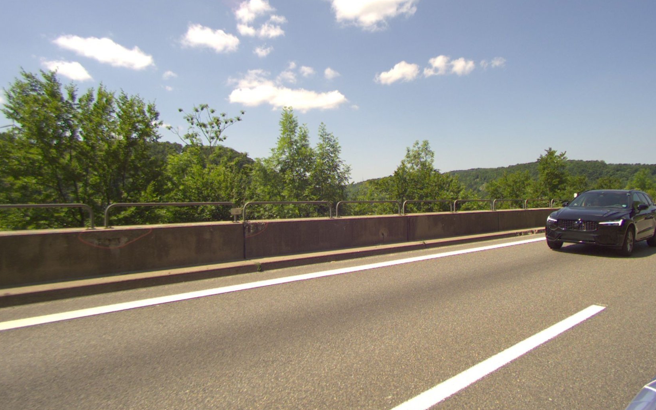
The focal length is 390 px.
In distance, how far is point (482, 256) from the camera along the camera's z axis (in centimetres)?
928

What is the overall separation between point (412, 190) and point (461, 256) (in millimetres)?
15414

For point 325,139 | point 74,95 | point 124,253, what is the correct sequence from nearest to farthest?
point 124,253, point 74,95, point 325,139

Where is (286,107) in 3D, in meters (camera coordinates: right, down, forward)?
(-1.73, -3.91, 16.35)

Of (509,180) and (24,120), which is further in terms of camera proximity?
(509,180)

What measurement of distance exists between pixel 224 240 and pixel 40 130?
7.01m

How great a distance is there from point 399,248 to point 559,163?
2834 centimetres

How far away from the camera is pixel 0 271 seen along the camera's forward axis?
570 cm

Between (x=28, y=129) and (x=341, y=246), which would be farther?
(x=28, y=129)

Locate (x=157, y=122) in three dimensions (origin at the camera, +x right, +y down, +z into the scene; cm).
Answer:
(-586, -273, 1366)

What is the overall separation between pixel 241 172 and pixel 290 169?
13.7ft

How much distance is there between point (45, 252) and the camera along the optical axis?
600 cm

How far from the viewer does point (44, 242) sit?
6001mm

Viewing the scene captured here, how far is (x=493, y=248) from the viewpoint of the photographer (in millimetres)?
10546

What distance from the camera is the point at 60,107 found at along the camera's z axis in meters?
11.7

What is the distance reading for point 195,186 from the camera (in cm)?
1244

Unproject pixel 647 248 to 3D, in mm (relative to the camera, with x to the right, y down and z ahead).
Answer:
(8660, 1133, 10457)

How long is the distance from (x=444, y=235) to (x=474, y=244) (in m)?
1.04

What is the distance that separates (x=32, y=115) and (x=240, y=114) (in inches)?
460

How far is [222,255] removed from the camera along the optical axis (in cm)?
772

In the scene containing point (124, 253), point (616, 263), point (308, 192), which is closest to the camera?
point (124, 253)

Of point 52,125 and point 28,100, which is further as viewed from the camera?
point 52,125

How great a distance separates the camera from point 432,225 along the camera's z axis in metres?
11.8
